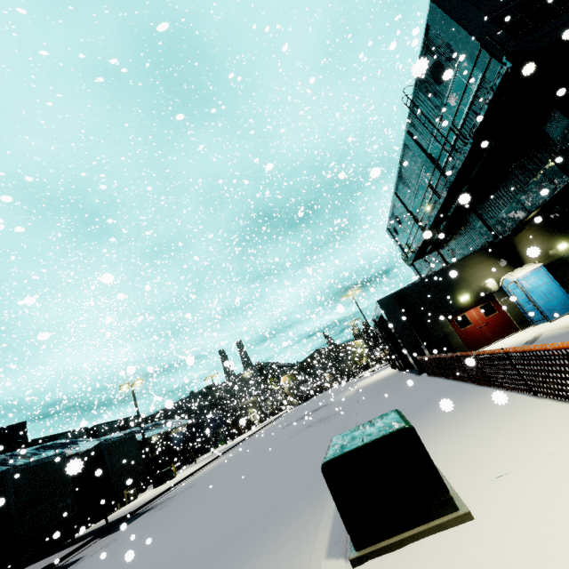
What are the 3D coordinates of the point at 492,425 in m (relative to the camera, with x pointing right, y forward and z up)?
(3.88, 5.31, -2.63)

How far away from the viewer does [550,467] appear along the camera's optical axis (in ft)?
11.1

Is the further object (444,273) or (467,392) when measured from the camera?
(444,273)

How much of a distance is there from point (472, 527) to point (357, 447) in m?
1.33

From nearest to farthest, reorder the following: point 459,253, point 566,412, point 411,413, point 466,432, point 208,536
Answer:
point 566,412, point 466,432, point 208,536, point 411,413, point 459,253

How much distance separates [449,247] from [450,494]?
79.2 ft

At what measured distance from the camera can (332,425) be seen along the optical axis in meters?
15.6

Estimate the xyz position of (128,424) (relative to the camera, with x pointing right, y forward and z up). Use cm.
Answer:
(-2677, 4881, -2402)

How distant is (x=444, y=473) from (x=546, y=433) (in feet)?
5.16

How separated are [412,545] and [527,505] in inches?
50.5

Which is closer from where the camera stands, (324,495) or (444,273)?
(324,495)

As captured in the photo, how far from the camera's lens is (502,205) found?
15.7m

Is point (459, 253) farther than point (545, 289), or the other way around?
point (459, 253)

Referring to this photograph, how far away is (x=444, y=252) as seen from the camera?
24938 mm

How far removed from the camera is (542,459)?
3607 mm

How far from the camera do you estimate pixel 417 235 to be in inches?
1121

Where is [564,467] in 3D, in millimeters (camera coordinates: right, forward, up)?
(3233, 3279, -2106)

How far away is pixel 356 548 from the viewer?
11.2ft

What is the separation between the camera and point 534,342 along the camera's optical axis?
11.3 m

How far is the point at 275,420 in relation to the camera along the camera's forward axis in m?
47.5

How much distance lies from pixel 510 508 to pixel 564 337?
998 cm

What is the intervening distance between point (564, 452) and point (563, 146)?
41.8 ft

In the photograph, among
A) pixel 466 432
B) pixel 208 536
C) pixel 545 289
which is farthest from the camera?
pixel 545 289
